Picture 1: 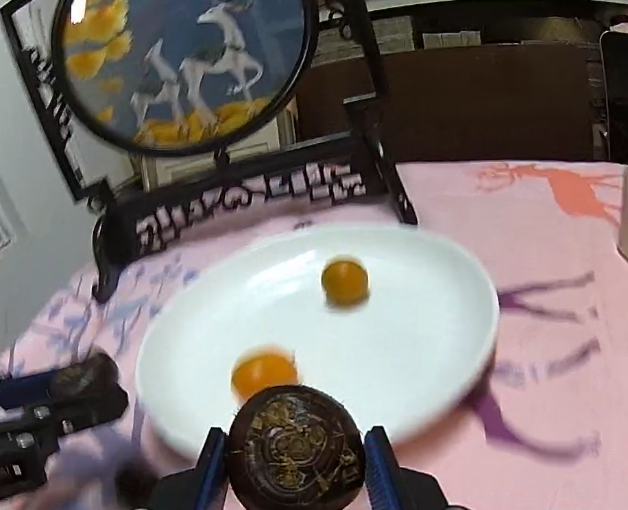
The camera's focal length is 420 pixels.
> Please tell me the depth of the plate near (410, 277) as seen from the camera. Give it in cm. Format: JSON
{"result_cm": 33}
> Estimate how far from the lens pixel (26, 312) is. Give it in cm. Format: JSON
{"result_cm": 112}
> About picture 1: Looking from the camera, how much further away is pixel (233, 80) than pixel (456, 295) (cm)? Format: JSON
{"result_cm": 15}
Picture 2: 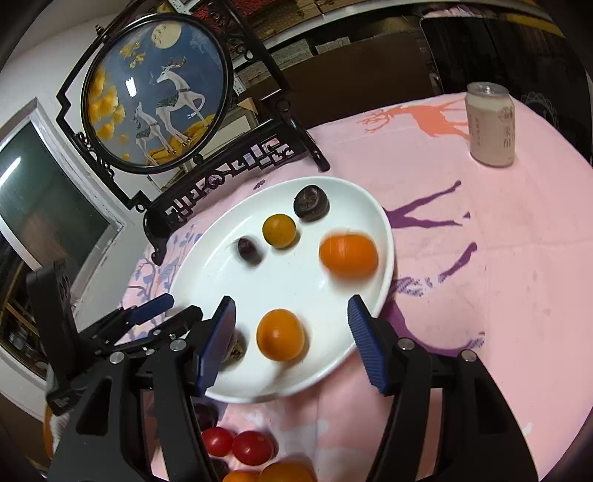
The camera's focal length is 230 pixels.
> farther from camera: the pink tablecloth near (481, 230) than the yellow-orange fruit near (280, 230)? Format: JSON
{"result": false}
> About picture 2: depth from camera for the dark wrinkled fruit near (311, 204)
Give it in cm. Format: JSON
{"result_cm": 24}
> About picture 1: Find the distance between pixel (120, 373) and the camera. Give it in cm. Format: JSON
{"result_cm": 33}
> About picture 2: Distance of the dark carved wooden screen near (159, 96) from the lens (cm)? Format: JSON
{"result_cm": 28}
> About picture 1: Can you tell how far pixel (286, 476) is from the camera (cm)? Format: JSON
{"result_cm": 10}
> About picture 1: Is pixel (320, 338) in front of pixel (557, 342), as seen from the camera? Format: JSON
{"result": false}
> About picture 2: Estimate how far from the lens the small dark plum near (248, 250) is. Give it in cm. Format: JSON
{"result_cm": 25}
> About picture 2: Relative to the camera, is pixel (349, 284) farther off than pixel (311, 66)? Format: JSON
{"result": false}
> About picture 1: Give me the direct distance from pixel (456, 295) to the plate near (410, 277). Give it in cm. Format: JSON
{"result_cm": 5}
